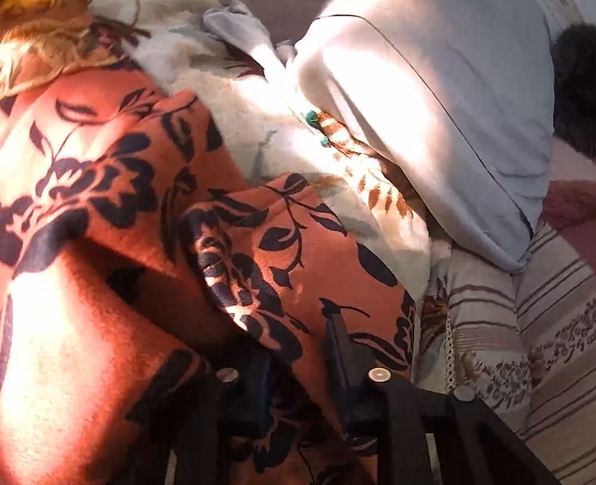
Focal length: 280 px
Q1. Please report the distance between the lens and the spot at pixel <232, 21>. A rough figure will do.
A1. 181 millimeters

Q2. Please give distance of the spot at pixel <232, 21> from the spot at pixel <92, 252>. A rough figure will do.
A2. 222 millimeters

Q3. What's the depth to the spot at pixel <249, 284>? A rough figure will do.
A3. 112 millimeters

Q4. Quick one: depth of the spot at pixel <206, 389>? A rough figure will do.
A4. 66 millimeters

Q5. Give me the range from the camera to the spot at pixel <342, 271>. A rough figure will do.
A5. 135 millimeters

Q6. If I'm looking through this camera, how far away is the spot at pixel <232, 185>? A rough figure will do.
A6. 151 millimeters

